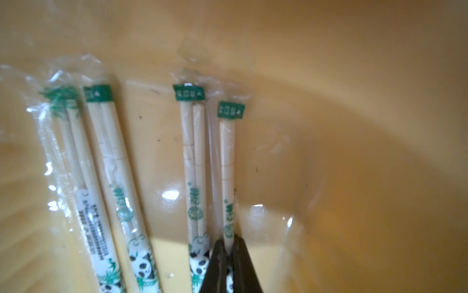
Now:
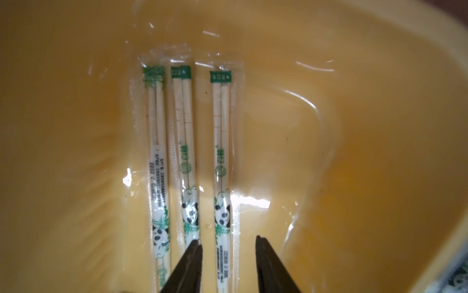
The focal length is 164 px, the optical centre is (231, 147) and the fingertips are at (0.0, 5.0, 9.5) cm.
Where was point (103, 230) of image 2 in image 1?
[38, 289]
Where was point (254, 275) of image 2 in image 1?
out of view
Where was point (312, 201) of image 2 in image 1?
[296, 245]
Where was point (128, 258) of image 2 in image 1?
out of view
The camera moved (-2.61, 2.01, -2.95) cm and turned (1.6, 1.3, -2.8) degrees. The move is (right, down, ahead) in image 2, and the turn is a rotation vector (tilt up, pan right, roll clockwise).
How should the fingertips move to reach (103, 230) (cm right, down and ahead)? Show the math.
Match in image 1: (38, 289)
Lens distortion: small
With the camera's turn undone = (38, 289) rotated by (-1.6, -1.3, 2.8) degrees = (17, 291)
Parallax in x = 17 - 103 = -86 px
Pixels from centre = 17 - 231 = -214 px
Depth = (focal length × move right - pixels from centre × move ahead) / parallax = (164 × (-2.61) - (-214) × (-2.95)) / (-86) = (-428.04 - 631.3) / (-86) = -1059.34 / (-86) = 12.3 cm
Right of the camera ≈ -9.6 cm
Down from the camera ≈ 5.8 cm
From the fingertips = (right, down, depth) - fingertips = (-9.6, 5.8, 12.3) - (0.0, 5.0, 9.5) = (-9.6, 0.8, 2.8) cm
Between the fingers? no
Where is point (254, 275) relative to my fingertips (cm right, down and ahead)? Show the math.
Match in image 1: out of view, so can't triangulate
Depth ≈ 14.3 cm
Right of the camera ≈ 2.0 cm
Down from the camera ≈ 10.4 cm
From the fingertips = (right, down, depth) - fingertips = (2.0, 10.4, 14.3) - (0.0, 5.0, 9.5) = (2.0, 5.4, 4.8) cm
Between the fingers? no
